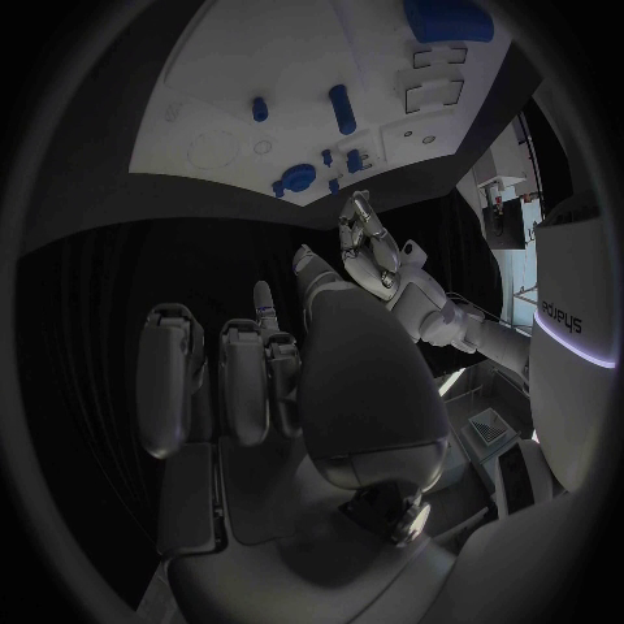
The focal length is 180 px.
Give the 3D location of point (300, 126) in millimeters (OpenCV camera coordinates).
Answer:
(-9, -175, 163)

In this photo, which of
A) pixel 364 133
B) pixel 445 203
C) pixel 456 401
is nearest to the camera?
pixel 364 133

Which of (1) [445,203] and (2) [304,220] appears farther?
(1) [445,203]

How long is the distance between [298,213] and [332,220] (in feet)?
0.756

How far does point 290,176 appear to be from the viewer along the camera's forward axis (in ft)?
0.832

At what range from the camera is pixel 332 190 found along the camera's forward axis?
1.097 feet

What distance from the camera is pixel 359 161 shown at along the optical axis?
22.1 centimetres

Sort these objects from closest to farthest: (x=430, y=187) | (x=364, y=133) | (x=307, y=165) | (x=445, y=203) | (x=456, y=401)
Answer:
(x=364, y=133) → (x=307, y=165) → (x=430, y=187) → (x=445, y=203) → (x=456, y=401)

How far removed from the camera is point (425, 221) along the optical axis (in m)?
1.002

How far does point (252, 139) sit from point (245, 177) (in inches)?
3.05

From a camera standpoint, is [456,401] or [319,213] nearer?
[319,213]

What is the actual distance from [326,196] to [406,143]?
0.239m

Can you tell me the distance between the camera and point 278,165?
0.762 feet

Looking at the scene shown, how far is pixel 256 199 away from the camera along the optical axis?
32.7 centimetres

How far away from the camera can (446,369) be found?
1.080 metres

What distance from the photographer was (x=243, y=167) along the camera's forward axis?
206 millimetres

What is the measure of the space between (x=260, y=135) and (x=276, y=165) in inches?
2.81

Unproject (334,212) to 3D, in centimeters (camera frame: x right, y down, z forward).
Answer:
(9.5, -28.1, 58.0)

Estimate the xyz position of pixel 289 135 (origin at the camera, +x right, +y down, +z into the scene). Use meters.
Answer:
(-0.023, -0.174, 0.173)

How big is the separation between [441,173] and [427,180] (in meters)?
0.049

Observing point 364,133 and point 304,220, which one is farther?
point 304,220

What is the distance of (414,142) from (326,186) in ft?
0.655

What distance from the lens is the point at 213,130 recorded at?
0.126 metres
